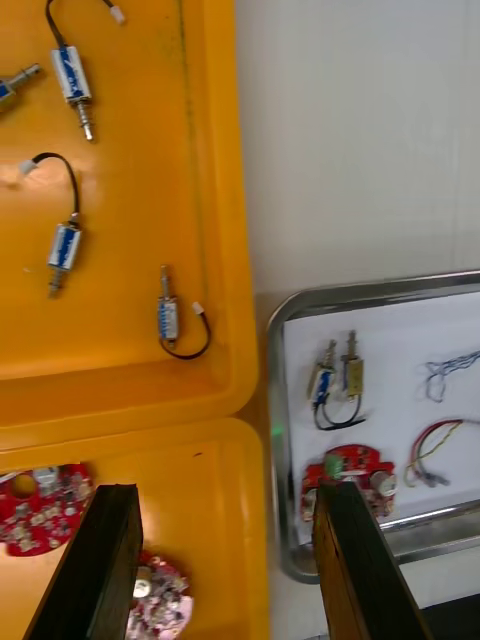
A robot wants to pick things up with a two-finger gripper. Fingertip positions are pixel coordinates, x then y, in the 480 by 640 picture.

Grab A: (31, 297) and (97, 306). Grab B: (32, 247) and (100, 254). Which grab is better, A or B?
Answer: B

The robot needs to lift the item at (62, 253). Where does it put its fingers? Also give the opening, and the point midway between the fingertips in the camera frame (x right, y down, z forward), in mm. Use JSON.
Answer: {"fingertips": [[38, 243], [93, 261]], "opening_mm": 37, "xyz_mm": [-112, -39, 266]}

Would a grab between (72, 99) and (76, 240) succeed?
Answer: No

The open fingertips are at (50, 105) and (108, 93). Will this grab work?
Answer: Yes

